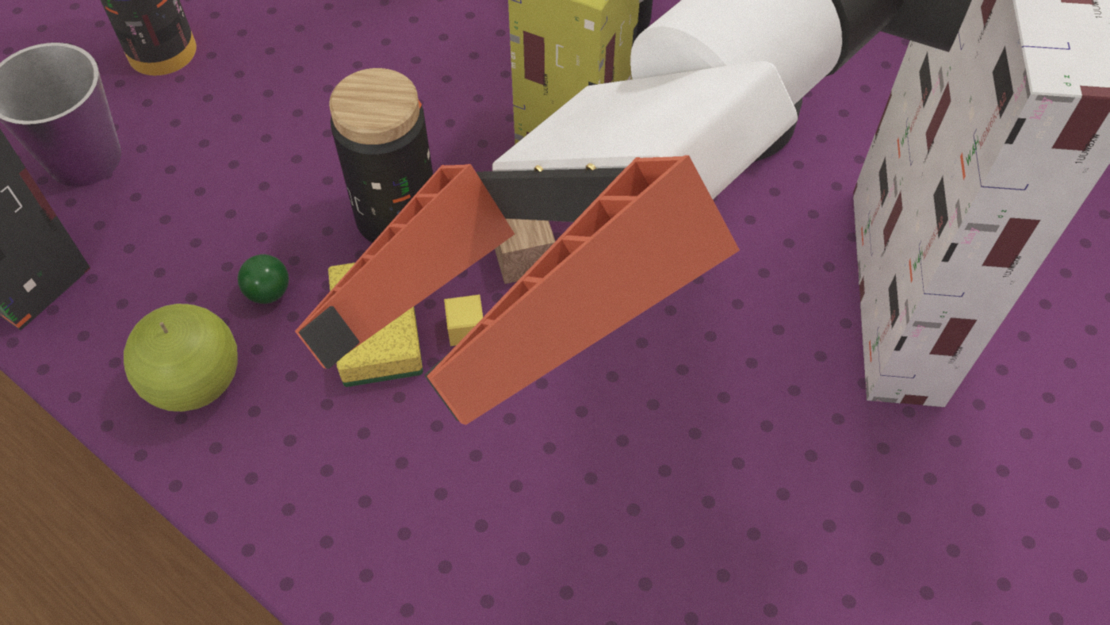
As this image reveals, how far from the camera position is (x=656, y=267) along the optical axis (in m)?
0.310

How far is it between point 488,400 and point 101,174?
0.659 meters

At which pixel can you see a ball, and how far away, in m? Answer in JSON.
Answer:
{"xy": [263, 278], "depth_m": 0.764}

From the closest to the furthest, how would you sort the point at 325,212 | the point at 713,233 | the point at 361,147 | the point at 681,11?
1. the point at 713,233
2. the point at 681,11
3. the point at 361,147
4. the point at 325,212

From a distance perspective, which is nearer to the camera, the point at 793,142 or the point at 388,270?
the point at 388,270

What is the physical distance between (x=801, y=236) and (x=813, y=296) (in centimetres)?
5.5

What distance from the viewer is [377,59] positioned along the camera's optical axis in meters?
0.926

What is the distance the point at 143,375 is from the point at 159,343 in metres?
0.023

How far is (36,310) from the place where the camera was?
2.563ft

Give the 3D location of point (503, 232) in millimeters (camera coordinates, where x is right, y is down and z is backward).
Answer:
(-21, -32, -429)

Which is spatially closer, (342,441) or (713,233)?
(713,233)

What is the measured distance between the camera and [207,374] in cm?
70.4

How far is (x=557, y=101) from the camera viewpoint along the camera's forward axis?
781mm

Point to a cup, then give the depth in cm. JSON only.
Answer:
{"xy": [50, 92], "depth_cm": 84.1}

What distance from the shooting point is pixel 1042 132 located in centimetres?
51.0

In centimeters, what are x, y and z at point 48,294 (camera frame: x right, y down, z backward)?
(-37.2, -1.3, -78.4)

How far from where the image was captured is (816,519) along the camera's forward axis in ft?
2.304

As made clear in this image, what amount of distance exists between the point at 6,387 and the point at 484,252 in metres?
1.264

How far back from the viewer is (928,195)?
639 millimetres
